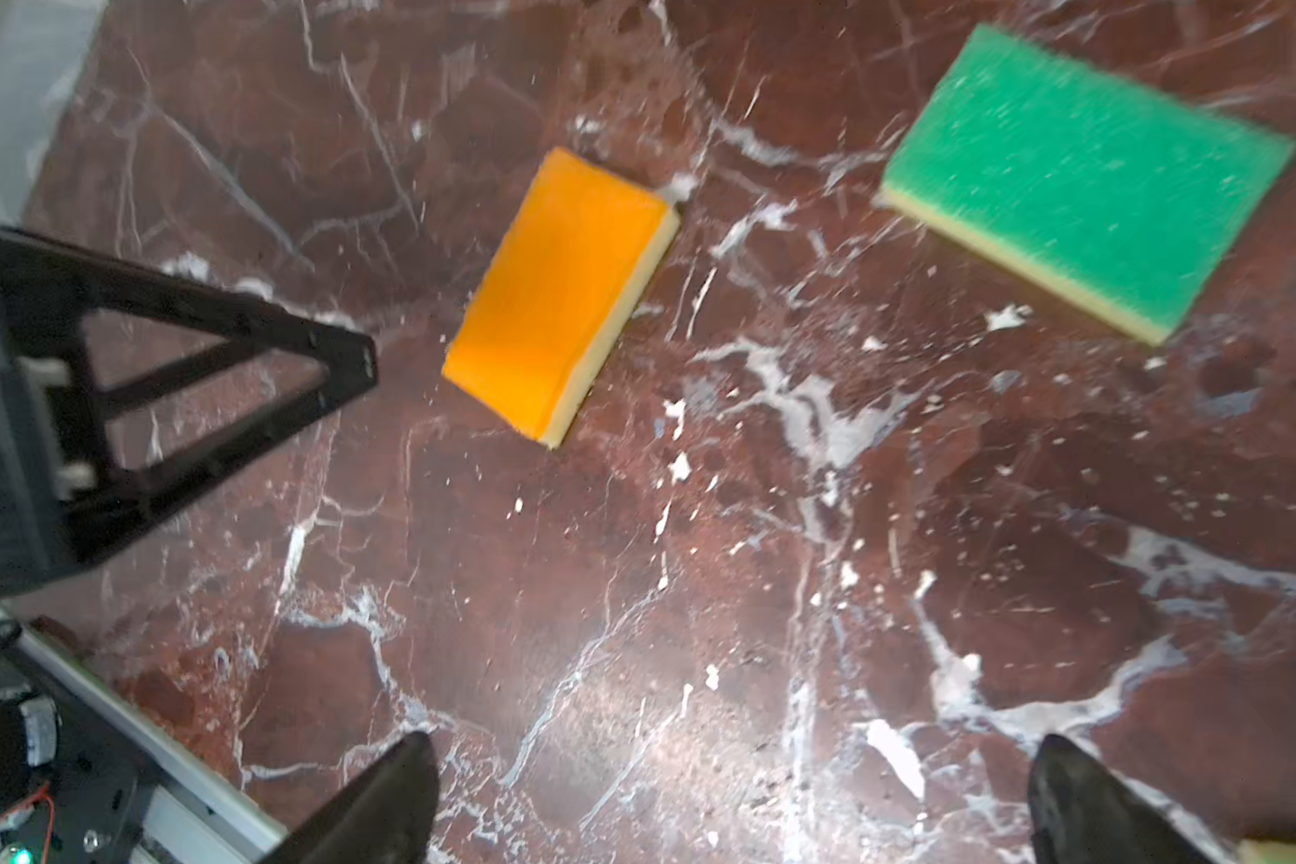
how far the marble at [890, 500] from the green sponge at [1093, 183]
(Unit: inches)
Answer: approximately 5.0 in
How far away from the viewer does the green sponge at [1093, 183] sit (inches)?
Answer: approximately 8.2 in
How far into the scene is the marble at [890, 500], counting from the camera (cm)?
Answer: approximately 23.1 cm
